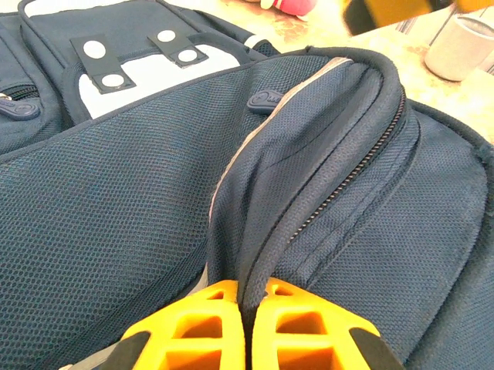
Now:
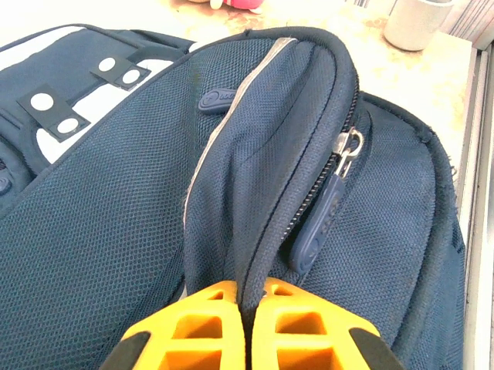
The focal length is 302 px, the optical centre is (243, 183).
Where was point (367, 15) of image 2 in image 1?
[408, 41]
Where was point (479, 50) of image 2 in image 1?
out of view
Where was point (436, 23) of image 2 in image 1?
[480, 56]
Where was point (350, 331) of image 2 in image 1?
on the gripper
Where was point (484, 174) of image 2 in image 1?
out of view
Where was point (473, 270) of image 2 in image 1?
out of view
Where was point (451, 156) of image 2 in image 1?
hidden
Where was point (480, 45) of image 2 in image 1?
out of view
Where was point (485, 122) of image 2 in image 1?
out of view
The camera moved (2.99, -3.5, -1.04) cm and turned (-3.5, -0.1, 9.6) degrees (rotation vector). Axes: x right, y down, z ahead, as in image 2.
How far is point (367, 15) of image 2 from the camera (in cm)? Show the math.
Match in image 1: (408, 41)
Lens distortion: small
Without the rotation = (408, 41) rotated by (3.5, 0.1, -9.6) degrees = (386, -9)
Shift in y = -9 - 15 = -24 px
Pixels from centre = -9 - 183 = -192 px
Depth = (focal length * move down - pixels from centre * move ahead) / shift = (302 * (-3.5) - (-192) * (-1.04)) / (-24) = (-1057 - 199.68) / (-24) = -1256.68 / (-24) = 52.4 cm
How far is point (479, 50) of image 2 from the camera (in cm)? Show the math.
Match in image 1: out of view, so can't triangulate
Depth by eye ≈ 50.4 cm
